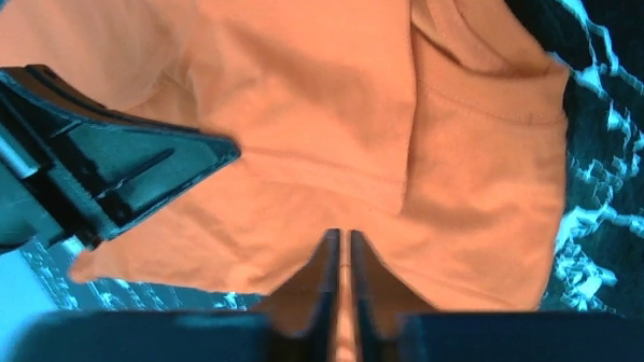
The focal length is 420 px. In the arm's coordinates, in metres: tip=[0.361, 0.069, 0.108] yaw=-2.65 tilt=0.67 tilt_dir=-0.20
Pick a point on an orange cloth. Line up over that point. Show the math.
Orange cloth: pixel (262, 33)
Going straight down, the gripper lands at: (436, 153)
Gap right in the image ≈ -0.103 m
Gap up in the image ≈ 0.054 m
Image right, in the arm's axes = (cos(yaw), sin(yaw)) = (cos(-2.65), sin(-2.65)) = (-0.882, -0.472)
Image up, in the arm's axes = (-sin(yaw), cos(yaw)) = (0.472, -0.882)
Move = gap right × image right + gap up × image up = -0.103 × (-0.882, -0.472) + 0.054 × (0.472, -0.882) = (0.116, 0.001) m
New position = tip + move = (0.361, 0.069) + (0.116, 0.001) = (0.477, 0.070) m
Distance to move = √(0.116² + 0.001²) = 0.116 m
Lined up to begin with (within 0.02 m)? 0.116 ≥ 0.02, so no
